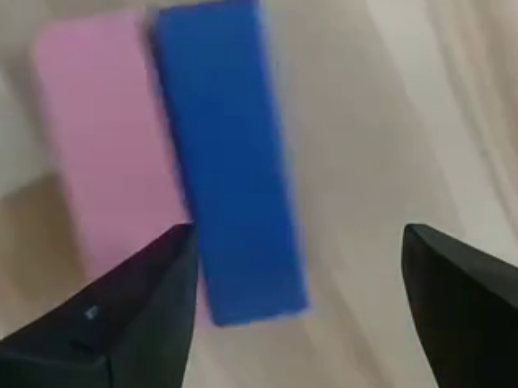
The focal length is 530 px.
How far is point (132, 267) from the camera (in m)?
0.08
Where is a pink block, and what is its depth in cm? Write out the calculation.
Pixel: (103, 129)
Endpoints: (56, 154), (167, 130)
Span in the image = √((167 - 56)² + (154 - 130)²) = 114 px
Real span ≈ 2.5 cm
Depth = focal length × real span / span in the image = 530 × 2.5 / 114 = 11.6 cm
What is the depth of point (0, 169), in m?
0.13
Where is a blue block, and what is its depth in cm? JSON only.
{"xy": [229, 155], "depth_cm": 12.0}
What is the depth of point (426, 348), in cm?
9.5
